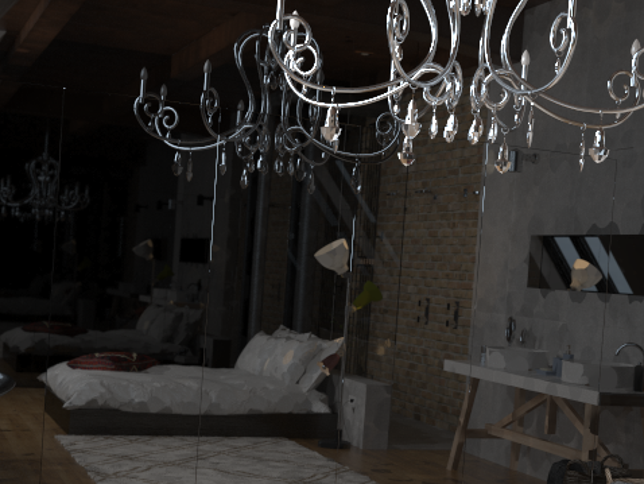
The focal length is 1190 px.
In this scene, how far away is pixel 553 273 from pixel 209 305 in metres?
1.75

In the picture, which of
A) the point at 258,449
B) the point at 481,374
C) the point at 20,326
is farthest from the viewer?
the point at 481,374

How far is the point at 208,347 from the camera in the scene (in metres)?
5.34

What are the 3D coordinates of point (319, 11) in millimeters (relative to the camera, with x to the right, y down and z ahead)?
(-3, -1038, 5520)

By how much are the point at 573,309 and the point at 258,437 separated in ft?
5.72

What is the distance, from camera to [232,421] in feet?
17.6

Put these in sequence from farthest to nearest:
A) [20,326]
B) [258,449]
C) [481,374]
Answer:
[481,374], [258,449], [20,326]

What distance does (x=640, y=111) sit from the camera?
610 centimetres

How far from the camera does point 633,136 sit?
608cm

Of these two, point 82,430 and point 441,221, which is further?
point 441,221

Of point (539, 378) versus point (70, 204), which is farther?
point (539, 378)

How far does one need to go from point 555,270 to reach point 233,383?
5.68ft

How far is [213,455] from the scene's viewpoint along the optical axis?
535cm

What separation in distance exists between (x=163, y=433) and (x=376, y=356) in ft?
3.44

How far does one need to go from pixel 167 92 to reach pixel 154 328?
1019 millimetres

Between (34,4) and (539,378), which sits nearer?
(34,4)

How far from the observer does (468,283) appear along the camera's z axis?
577 centimetres

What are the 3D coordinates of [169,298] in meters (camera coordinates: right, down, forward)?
(-0.66, 0.25, 5.29)

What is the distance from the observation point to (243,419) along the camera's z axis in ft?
17.7

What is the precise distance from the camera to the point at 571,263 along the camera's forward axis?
19.6 feet

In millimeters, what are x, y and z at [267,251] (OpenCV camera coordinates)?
(-242, 45, 5435)

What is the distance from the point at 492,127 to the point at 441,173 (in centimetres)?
137

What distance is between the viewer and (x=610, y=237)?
604 cm
